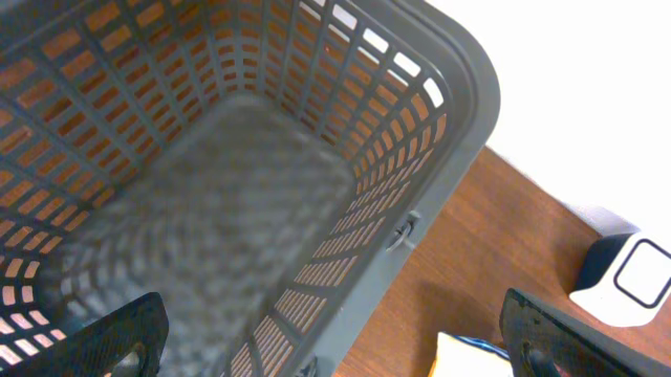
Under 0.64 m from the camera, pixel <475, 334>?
Yes
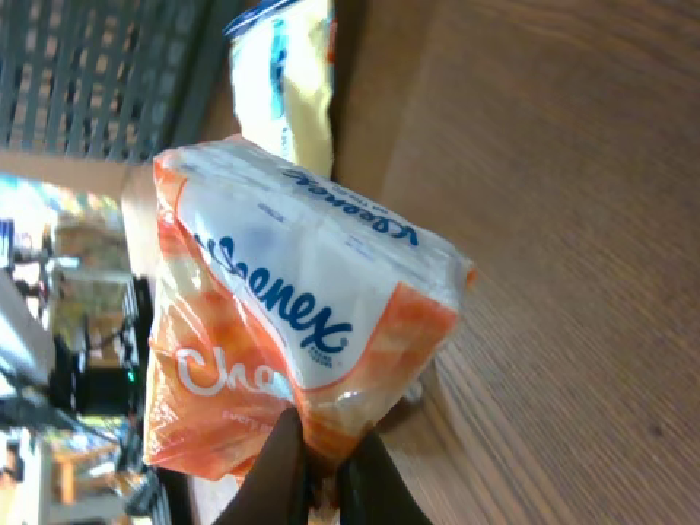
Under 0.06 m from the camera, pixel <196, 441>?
No
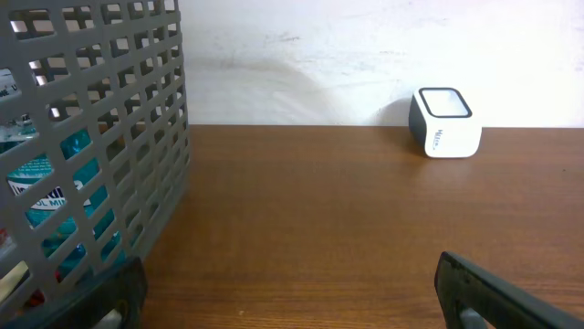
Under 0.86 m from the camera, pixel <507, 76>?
Yes
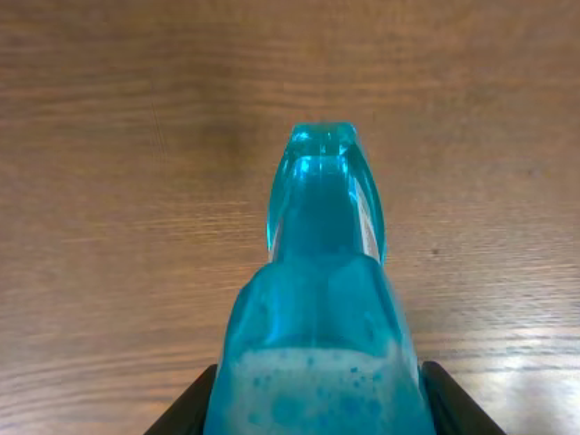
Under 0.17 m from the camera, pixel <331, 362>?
Yes
